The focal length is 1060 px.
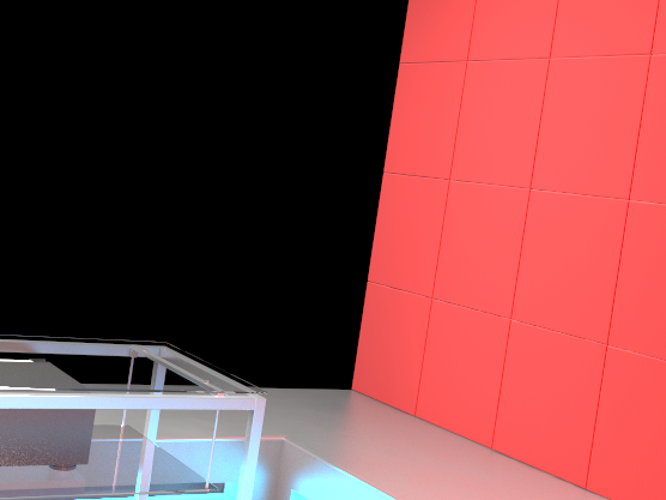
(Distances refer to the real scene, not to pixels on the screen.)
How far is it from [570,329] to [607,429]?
384 millimetres

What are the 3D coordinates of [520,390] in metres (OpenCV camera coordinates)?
(0.70, 0.52, 3.93)

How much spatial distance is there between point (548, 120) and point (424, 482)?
143cm

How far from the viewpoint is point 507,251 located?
4.06 m

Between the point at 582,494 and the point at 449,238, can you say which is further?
the point at 449,238

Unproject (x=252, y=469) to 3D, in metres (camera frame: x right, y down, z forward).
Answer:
(-0.17, 0.47, 2.29)

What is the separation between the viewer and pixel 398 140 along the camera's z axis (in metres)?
4.74

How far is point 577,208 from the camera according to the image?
12.3ft

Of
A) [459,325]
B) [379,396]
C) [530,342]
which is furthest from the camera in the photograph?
[379,396]

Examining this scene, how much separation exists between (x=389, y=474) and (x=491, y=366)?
2.58 ft

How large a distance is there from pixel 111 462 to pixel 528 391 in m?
1.94

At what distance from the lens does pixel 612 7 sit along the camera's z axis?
146 inches

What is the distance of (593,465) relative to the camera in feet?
11.8

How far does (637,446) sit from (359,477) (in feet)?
3.00

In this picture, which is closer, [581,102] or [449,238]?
[581,102]

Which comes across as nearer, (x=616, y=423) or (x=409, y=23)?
(x=616, y=423)

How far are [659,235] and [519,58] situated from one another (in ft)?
3.37

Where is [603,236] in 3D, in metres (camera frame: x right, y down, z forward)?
(0.94, -0.05, 3.64)

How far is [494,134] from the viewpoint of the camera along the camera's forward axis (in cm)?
419

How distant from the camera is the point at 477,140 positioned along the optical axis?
4.27 metres

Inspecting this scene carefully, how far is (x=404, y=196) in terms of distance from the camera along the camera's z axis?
467 centimetres

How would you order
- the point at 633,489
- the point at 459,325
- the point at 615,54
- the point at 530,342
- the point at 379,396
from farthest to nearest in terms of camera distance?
the point at 379,396 → the point at 459,325 → the point at 530,342 → the point at 615,54 → the point at 633,489

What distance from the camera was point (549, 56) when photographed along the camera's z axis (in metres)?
3.96
